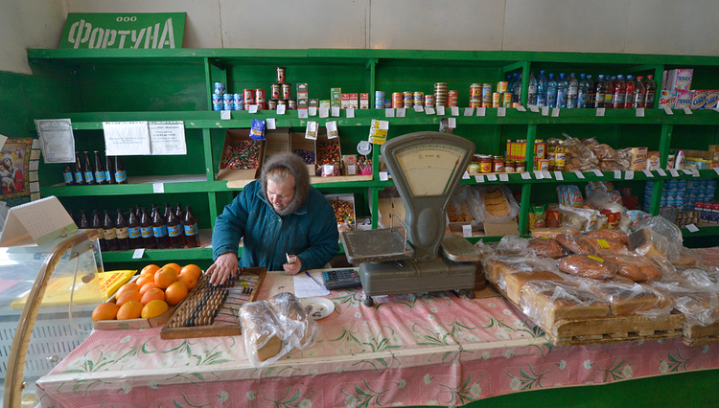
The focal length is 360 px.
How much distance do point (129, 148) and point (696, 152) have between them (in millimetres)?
4631

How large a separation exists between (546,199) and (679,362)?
96.9 inches

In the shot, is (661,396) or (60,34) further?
(60,34)

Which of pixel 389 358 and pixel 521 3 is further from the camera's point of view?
pixel 521 3

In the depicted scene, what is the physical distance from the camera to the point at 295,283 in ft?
5.02

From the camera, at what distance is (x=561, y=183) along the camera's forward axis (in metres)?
3.37

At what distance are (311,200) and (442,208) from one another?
898 millimetres

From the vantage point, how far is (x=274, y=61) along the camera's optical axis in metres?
2.86

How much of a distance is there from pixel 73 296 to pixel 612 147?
13.4 ft

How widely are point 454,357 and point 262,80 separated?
2670 millimetres

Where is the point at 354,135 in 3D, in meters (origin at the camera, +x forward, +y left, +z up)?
(3.20, 0.05, 0.60)

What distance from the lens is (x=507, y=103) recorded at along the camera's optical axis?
2.80 m

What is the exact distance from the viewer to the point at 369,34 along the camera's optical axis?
10.0 feet

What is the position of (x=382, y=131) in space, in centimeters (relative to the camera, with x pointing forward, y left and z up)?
(268, -17, 53)

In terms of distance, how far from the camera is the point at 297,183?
1.81 meters

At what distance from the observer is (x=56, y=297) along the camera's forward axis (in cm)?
111

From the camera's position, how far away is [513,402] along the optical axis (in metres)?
1.18

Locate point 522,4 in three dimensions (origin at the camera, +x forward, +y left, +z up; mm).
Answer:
(3133, -1411, 1726)

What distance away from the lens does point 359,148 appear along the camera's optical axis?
294cm

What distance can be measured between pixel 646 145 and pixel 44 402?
14.7 ft

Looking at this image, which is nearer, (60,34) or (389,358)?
(389,358)

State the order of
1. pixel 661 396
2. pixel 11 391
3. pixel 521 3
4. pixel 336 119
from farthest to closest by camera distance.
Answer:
1. pixel 521 3
2. pixel 336 119
3. pixel 661 396
4. pixel 11 391

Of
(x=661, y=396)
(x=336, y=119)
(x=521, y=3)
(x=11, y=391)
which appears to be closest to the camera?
(x=11, y=391)
